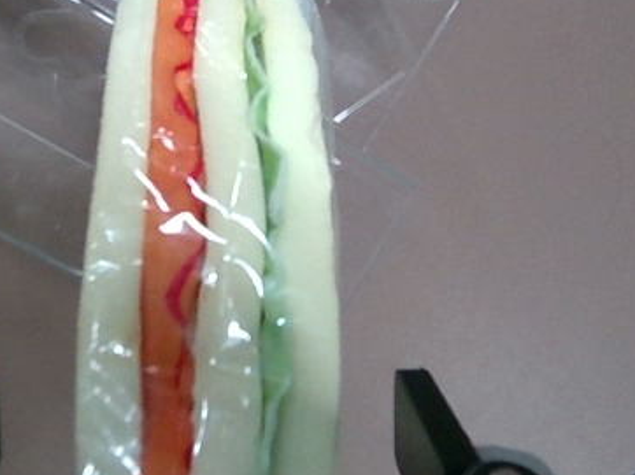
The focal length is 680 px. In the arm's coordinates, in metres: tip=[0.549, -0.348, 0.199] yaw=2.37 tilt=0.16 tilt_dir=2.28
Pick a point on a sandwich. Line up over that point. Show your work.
Sandwich: pixel (211, 304)
Where the gripper would land: (202, 376)
Gap right in the image ≈ 0.000 m
Gap up in the image ≈ 0.027 m
Image right, in the arm's axes = (cos(yaw), sin(yaw)) = (cos(2.37), sin(2.37)) = (-0.717, 0.697)
Image up, in the arm's axes = (-sin(yaw), cos(yaw)) = (-0.697, -0.717)
Move = gap right × image right + gap up × image up = 0.000 × (-0.717, 0.697) + 0.027 × (-0.697, -0.717) = (-0.019, -0.019) m
Goal = tip + move = (0.549, -0.348) + (-0.019, -0.019) = (0.530, -0.367) m
Length of the move = √((-0.019)² + (-0.019)²) = 0.027 m
Lined up before the move (within 0.02 m)? 0.027 ≥ 0.02, so no
